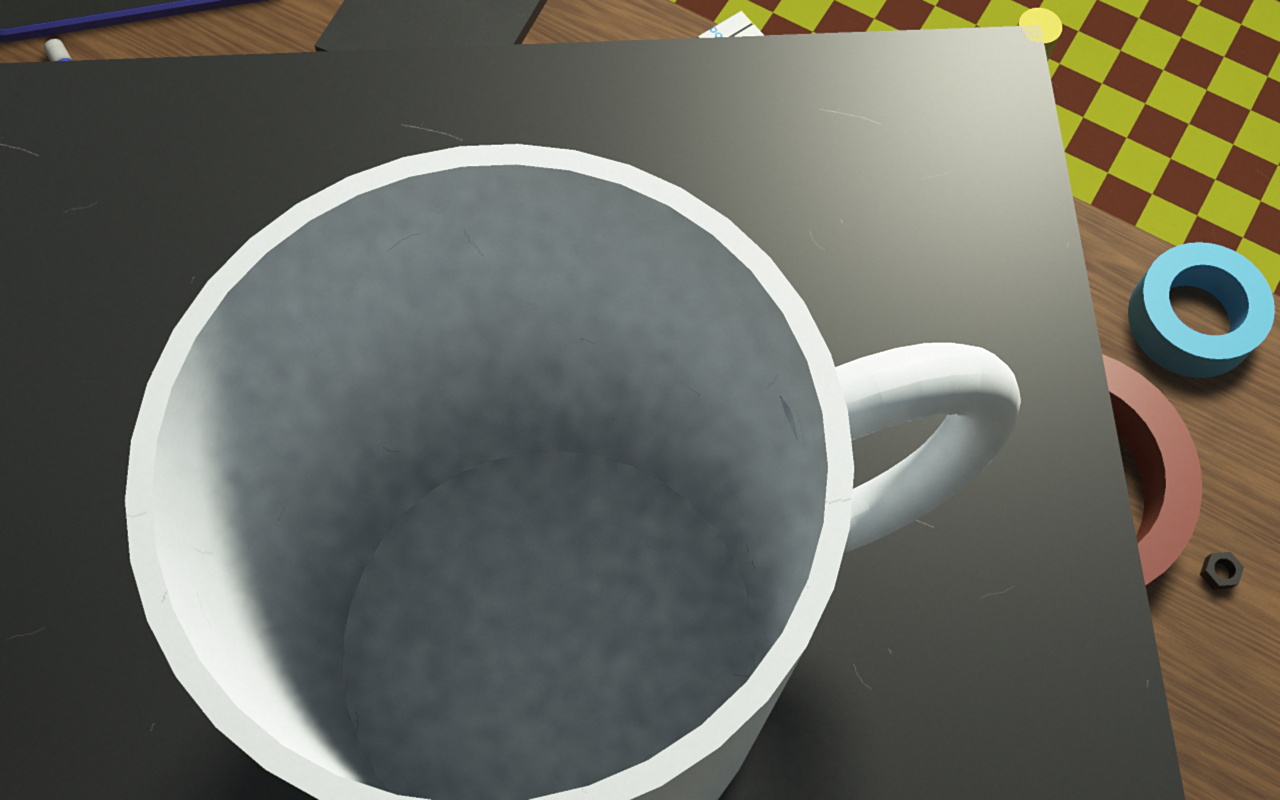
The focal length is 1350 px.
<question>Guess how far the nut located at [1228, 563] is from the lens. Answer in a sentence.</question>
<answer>Measured from the camera, the nut located at [1228, 563] is 52.1 centimeters away.</answer>
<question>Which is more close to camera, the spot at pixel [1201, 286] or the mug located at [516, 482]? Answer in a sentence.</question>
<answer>In the depth comparison of the spot at pixel [1201, 286] and the mug located at [516, 482], the closer one is the mug located at [516, 482].</answer>
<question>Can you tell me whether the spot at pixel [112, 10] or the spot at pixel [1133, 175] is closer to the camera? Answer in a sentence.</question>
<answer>Out of the spot at pixel [112, 10] and the spot at pixel [1133, 175], closest to the camera is the spot at pixel [112, 10].</answer>
